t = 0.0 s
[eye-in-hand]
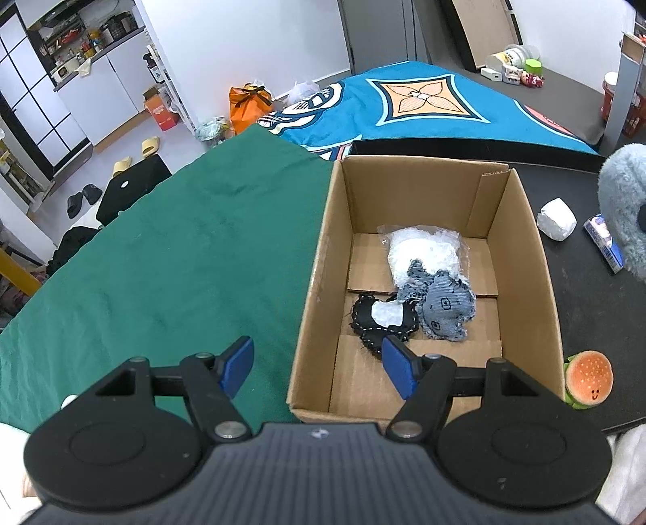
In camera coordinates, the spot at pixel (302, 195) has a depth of 36.9 cm.
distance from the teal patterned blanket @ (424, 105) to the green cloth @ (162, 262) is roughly 47.3 cm
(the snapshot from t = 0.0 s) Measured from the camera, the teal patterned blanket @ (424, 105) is 42.7 cm away.
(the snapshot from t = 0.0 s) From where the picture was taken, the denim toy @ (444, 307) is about 20.5 cm away.
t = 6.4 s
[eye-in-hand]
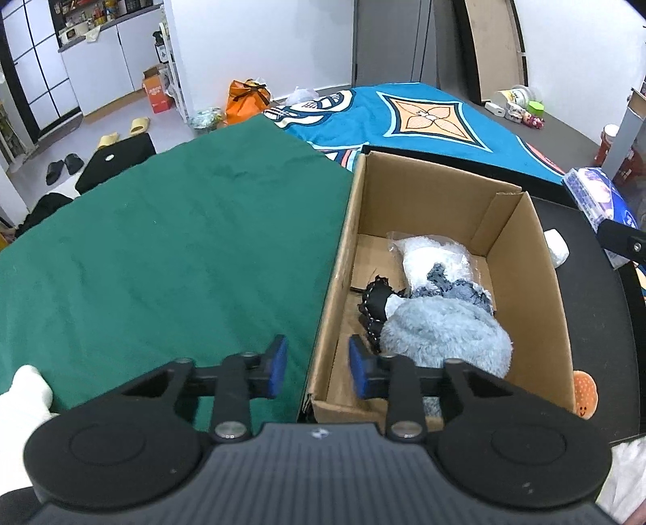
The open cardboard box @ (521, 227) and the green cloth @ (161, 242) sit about 37.1 cm from each other.
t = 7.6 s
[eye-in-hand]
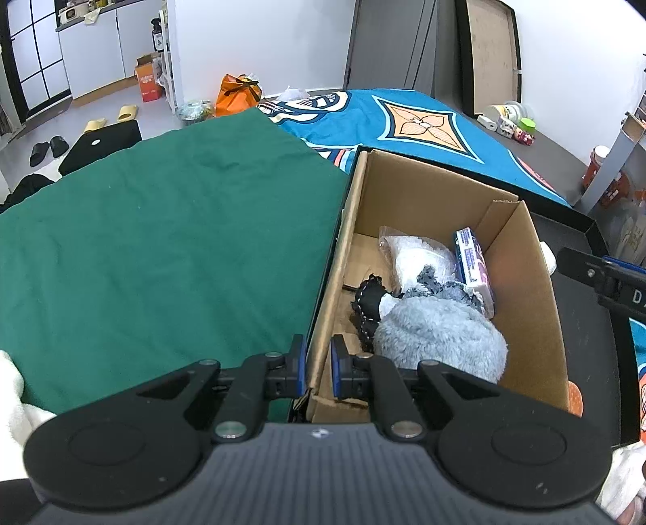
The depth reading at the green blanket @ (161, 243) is 28.5 cm.
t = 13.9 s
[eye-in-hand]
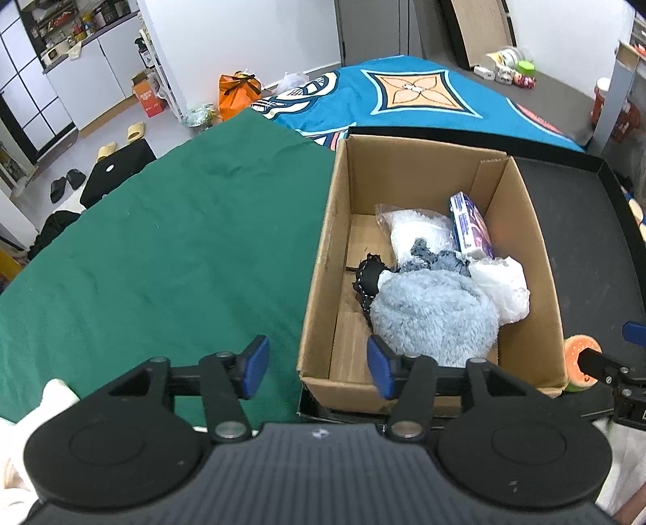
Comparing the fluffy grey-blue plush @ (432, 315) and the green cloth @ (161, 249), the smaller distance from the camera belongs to the fluffy grey-blue plush.
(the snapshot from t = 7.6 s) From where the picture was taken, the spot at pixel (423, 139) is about 44.6 cm away.
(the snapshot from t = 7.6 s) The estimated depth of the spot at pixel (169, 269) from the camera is 26.6 cm.
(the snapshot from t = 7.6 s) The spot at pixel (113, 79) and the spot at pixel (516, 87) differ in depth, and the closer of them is the spot at pixel (516, 87).
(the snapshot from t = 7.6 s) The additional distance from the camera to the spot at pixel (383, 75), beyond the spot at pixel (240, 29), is 25.0 cm.
